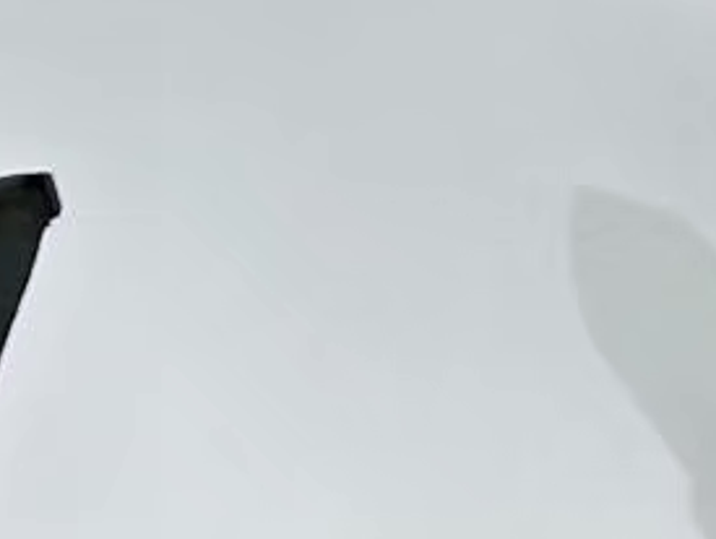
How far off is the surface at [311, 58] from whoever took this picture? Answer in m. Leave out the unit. 0.262
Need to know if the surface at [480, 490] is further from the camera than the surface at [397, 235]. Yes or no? no
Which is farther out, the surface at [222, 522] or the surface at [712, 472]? surface at [222, 522]
